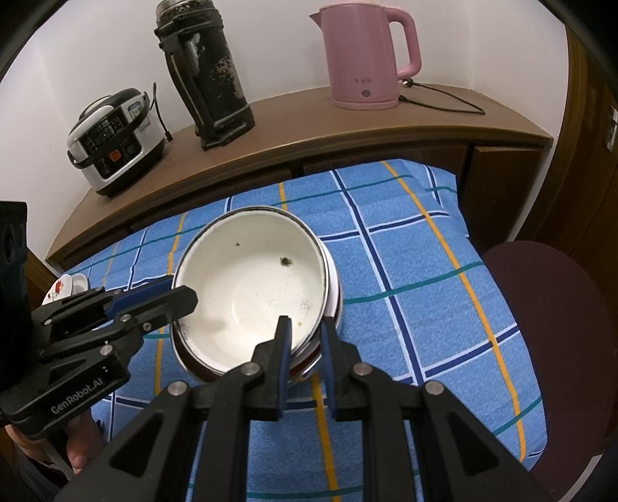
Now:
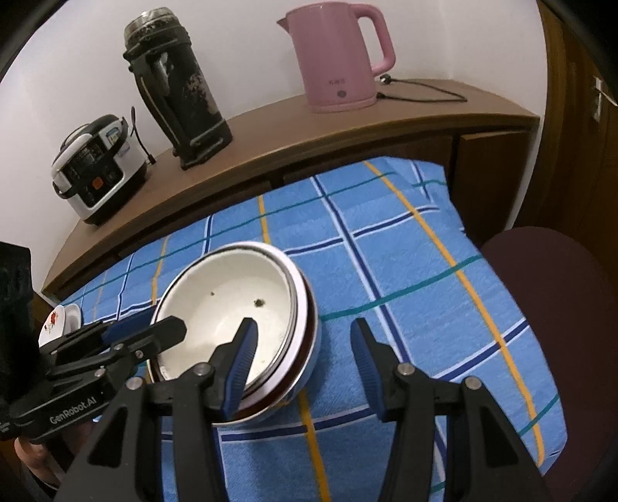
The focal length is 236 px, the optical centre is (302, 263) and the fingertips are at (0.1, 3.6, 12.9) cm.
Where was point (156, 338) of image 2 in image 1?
[168, 309]
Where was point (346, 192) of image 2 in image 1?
[364, 188]
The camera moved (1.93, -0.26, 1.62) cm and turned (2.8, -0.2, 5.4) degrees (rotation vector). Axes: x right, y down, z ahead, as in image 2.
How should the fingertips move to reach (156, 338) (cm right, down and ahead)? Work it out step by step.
Match in image 1: (168, 309)
Lens distortion: too large to triangulate
Depth ≈ 12.3 cm
Right of the camera ≈ -9.2 cm
Down from the camera ≈ 4.7 cm
From the fingertips = (right, down, depth) - fingertips = (-9.2, 4.7, 12.3) - (0.1, 3.6, 12.9) = (-9.3, 1.1, -0.6) cm
Would closing now pinch that exact spot? no
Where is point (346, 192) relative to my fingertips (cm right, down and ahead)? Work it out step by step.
Match in image 1: (364, 188)
Lens distortion: too large to triangulate
Depth ≈ 28.1 cm
Right of the camera ≈ 5.5 cm
Down from the camera ≈ -8.9 cm
From the fingertips = (right, down, depth) - fingertips = (5.5, -8.9, 28.1) - (0.1, 3.6, 12.9) = (5.4, -12.5, 15.2) cm
Would closing now pinch that exact spot? no
